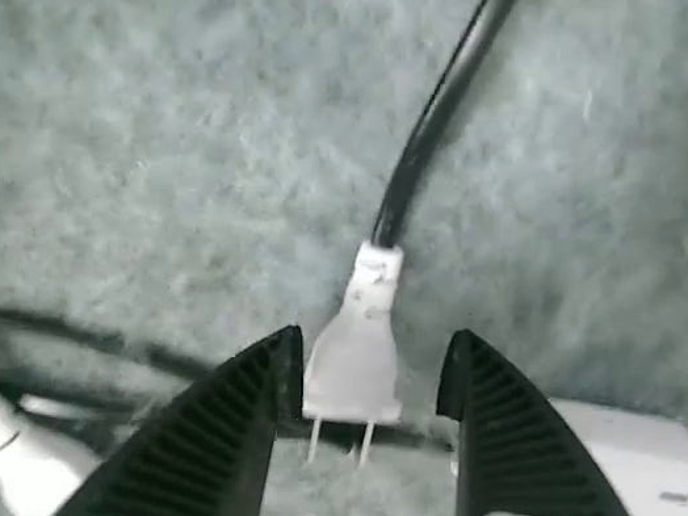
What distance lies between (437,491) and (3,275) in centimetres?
12.7

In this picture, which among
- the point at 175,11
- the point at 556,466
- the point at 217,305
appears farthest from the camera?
the point at 217,305

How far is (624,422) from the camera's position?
158mm

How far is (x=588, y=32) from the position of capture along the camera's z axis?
0.13 meters

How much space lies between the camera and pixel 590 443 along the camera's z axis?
0.478 ft

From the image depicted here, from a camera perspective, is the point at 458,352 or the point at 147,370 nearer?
the point at 458,352

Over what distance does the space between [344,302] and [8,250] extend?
80 millimetres

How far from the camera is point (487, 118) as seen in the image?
13.2cm

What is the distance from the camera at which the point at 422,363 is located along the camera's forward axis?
0.505ft

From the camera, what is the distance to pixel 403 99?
5.11 inches

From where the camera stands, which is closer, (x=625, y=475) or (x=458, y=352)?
(x=458, y=352)

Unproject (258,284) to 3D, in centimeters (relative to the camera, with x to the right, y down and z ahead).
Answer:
(-2.1, 0.6, 14.5)

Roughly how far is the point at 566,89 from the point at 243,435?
98 mm

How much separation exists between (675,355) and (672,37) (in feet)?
0.26

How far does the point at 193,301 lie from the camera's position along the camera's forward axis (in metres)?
0.15

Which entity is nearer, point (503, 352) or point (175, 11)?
point (175, 11)

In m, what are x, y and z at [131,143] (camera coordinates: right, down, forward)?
(-0.047, -0.025, 0.130)

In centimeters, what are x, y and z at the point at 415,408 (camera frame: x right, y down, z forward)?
(1.9, 4.0, 16.0)

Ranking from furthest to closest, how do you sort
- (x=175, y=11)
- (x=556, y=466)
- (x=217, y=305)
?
(x=217, y=305), (x=175, y=11), (x=556, y=466)

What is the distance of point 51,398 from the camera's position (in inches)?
6.03

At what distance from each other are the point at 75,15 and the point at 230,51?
3.2 cm

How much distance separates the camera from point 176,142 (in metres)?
0.13

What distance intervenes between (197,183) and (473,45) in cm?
6.7
